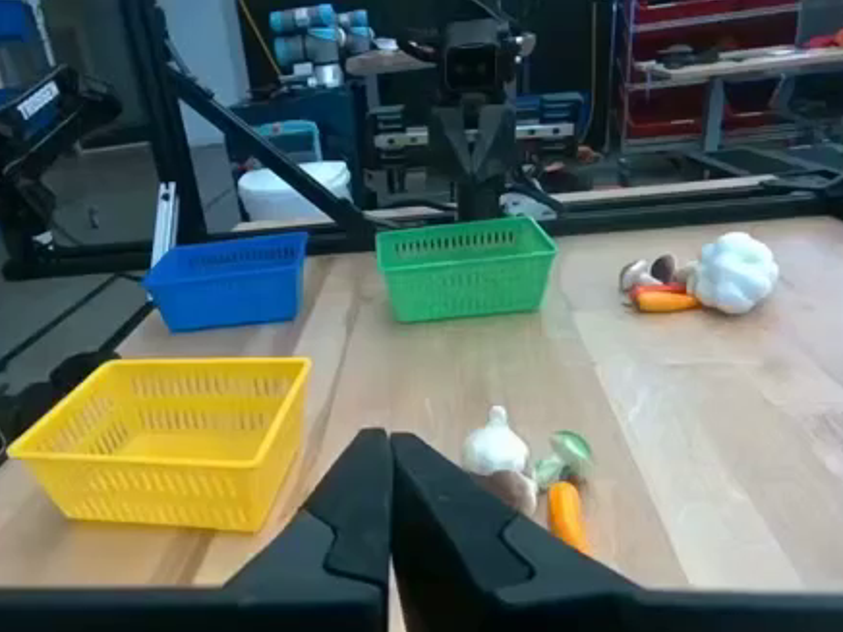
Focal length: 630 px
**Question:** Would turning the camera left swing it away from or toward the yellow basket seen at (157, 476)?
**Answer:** toward

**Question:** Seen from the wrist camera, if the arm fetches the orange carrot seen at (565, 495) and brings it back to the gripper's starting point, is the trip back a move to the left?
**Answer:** yes

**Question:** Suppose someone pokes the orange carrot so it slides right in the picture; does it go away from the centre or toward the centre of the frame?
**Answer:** away from the centre

